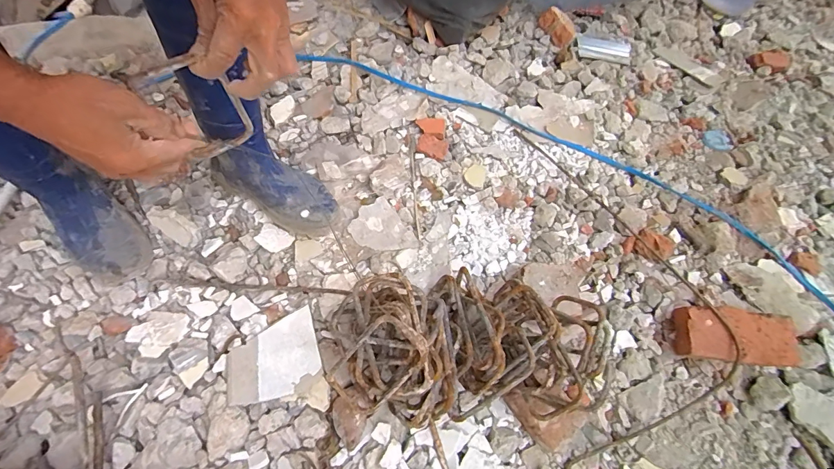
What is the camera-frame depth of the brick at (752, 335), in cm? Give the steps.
Edge pixels: (672, 327), (798, 343)
Physical size parallel to the image plane ≈ 19.9 cm
Size in pixels = √((798 − 672)² + (343 − 327)²) = 127 px
Focal length ≈ 400 px
Distance from the camera = focal length × physical size ÷ size in pixels = 400 × 19.9 ÷ 127 = 62.7 cm
